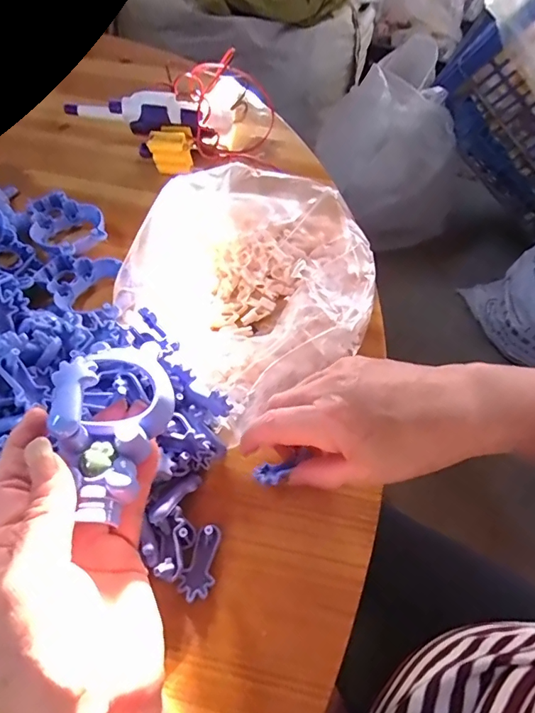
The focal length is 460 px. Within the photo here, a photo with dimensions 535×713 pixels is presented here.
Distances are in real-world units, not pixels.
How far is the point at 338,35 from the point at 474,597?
1211mm

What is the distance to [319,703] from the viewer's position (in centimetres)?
23.5

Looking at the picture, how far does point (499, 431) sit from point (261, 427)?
0.126 m

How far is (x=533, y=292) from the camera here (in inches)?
43.10

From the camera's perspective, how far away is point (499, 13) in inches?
42.67

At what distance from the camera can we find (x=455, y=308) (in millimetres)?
1431

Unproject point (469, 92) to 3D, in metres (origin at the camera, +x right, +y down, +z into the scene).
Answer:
(0.530, -0.694, 1.211)

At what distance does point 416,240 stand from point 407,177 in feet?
0.695

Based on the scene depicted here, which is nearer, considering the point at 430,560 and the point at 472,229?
the point at 430,560

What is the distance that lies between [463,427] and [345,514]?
9.5 centimetres

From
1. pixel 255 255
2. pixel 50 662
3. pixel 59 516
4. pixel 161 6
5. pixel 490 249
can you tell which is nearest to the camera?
pixel 50 662

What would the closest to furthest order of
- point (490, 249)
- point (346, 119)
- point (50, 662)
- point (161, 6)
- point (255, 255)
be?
1. point (50, 662)
2. point (255, 255)
3. point (161, 6)
4. point (346, 119)
5. point (490, 249)

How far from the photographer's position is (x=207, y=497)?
0.290 metres

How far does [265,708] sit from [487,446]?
174mm

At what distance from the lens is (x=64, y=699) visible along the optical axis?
15.3 cm

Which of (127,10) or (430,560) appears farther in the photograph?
(127,10)

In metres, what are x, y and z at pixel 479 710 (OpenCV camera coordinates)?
(0.133, 0.222, 0.291)

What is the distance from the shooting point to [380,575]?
20.06 inches

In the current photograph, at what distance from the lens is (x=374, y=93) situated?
1.122m

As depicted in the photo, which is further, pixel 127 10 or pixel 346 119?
pixel 346 119

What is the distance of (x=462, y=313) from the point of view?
4.672 ft

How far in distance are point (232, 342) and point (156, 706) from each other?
224 mm

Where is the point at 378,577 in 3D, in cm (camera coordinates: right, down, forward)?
(12.2, 24.2, 50.9)
